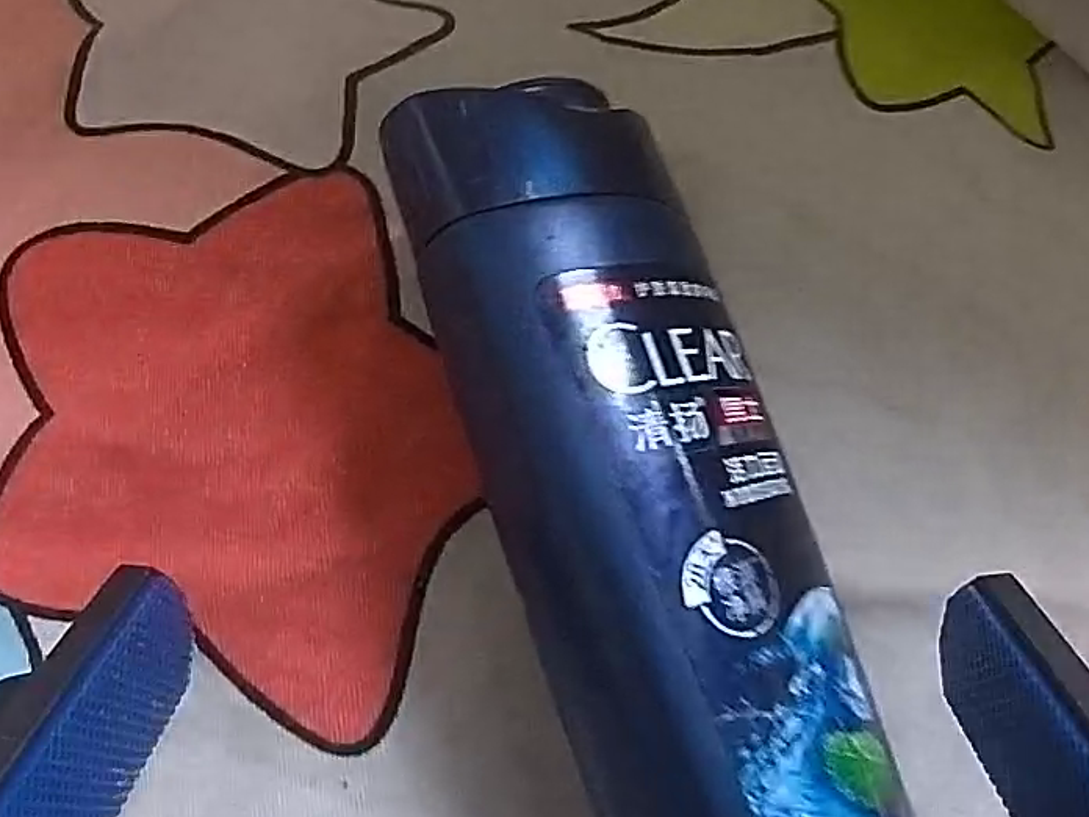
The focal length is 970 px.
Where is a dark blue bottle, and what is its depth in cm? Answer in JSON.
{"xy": [692, 642], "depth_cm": 9.5}
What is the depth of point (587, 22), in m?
0.164
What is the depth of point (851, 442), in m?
0.141
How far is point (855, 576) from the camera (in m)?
0.133
